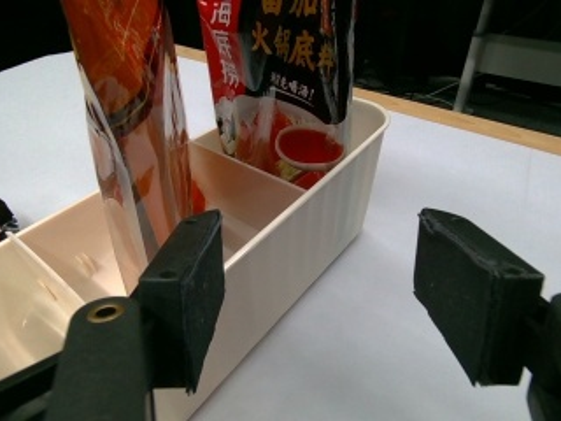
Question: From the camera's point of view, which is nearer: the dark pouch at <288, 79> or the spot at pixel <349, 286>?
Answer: dark pouch at <288, 79>

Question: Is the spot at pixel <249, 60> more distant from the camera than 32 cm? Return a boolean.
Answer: false

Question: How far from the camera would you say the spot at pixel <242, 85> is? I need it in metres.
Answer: 0.257

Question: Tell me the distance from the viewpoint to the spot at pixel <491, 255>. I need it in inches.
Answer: 2.9

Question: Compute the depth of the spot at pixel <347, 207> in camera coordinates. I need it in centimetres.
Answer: 22.9

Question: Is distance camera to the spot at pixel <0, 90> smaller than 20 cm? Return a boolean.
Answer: false

